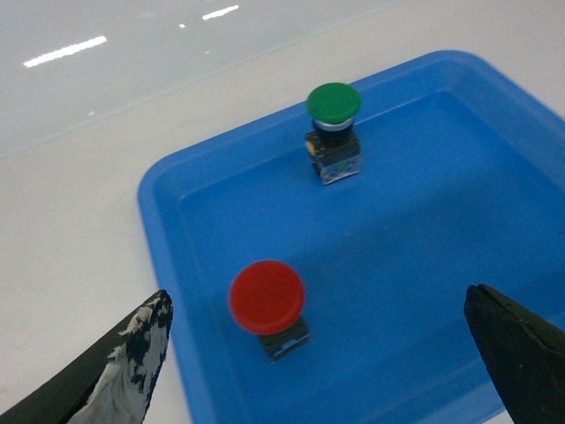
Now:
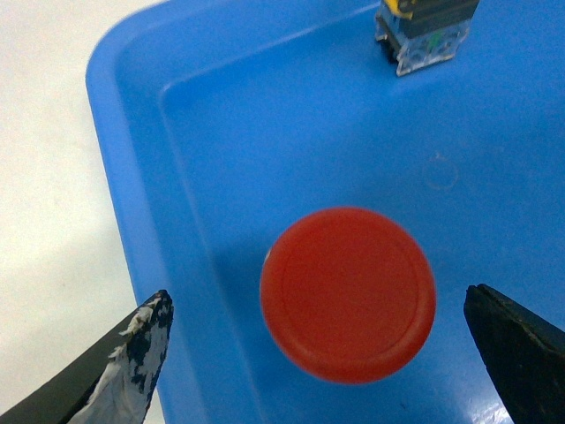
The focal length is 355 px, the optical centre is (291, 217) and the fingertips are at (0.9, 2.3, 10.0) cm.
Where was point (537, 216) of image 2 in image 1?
[407, 267]
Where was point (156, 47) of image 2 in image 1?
[178, 173]
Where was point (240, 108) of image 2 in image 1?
[227, 206]
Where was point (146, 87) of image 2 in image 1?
[171, 197]
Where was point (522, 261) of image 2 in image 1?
[398, 294]
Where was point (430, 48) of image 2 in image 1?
[341, 169]
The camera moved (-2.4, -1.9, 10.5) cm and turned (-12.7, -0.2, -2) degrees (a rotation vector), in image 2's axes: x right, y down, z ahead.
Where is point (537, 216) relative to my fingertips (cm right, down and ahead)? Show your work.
Same point in image 1: (407, 267)
Lens distortion: small
Without the rotation = (407, 267) rotated by (12.7, 0.2, 2) degrees = (407, 192)
Shift in x = 407 − 537 = -130 px
Pixels from centre = 407 − 291 = 116 px
Depth = (focal length × move right − pixels from centre × move ahead) ÷ shift = (355 × (-2.4) − 116 × 10.5) ÷ (-130) = (-852 − 1218) ÷ (-130) = -2070 ÷ (-130) = 15.9 cm
Right of the camera = (x − centre x) × depth ÷ focal length = (537 − 291) × 15.9 ÷ 355 = 11.0 cm
Down from the camera = (y − centre y) × depth ÷ focal length = (216 − 217) × 15.9 ÷ 355 = 0.0 cm
From the fingertips = (right, down, depth) − fingertips = (11.0, 0.0, 15.9) − (0.9, 2.3, 10.0) = (10.1, -2.3, 5.9) cm
Is that point where the fingertips would close? no
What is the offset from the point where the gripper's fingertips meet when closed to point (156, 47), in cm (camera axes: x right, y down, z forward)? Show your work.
Same point in image 1: (178, 173)
Lens distortion: small
Without the rotation = (178, 173) rotated by (12.7, 0.2, 2) degrees = (176, 85)
Shift in y = 85 − 47 = 38 px
Pixels from centre = 85 − 217 = -132 px
Depth = (focal length × move down − pixels from centre × move ahead) ÷ shift = (355 × (-1.9) − (-132) × 10.5) ÷ 38 = (-674.5 − (-1386)) ÷ 38 = 711.5 ÷ 38 = 18.7 cm
Right of the camera = (x − centre x) × depth ÷ focal length = (156 − 291) × 18.7 ÷ 355 = -7.1 cm
Down from the camera = (y − centre y) × depth ÷ focal length = (47 − 217) × 18.7 ÷ 355 = -9.0 cm
From the fingertips = (right, down, depth) − fingertips = (-7.1, -9.0, 18.7) − (0.9, 2.3, 10.0) = (-8.0, -11.3, 8.7) cm
Is that point where the fingertips would close? no
